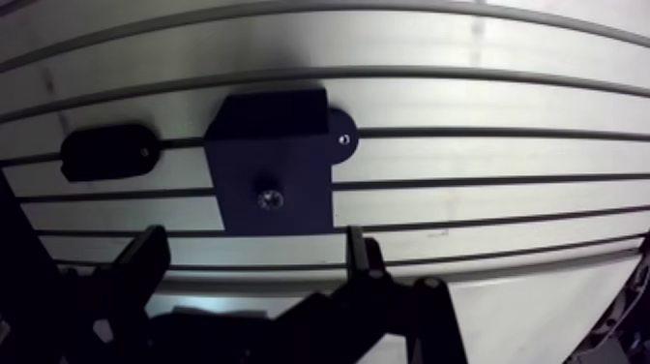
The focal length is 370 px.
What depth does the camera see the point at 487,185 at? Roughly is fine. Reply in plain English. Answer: From where the picture was taken, the point at 487,185 is about 31cm away.
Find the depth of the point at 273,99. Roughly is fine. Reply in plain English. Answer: In camera coordinates, the point at 273,99 has a depth of 25cm.
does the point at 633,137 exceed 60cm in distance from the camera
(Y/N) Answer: N.
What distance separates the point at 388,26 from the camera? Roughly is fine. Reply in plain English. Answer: The z-distance from the camera to the point at 388,26 is 23cm.
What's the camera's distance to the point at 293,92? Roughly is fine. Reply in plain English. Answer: Measured from the camera, the point at 293,92 is 26cm away.
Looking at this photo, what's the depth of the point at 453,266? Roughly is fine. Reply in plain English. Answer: The point at 453,266 is at a depth of 38cm.
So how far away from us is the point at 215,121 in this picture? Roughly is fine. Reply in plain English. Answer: Along the camera's viewing axis, the point at 215,121 is 23cm out.
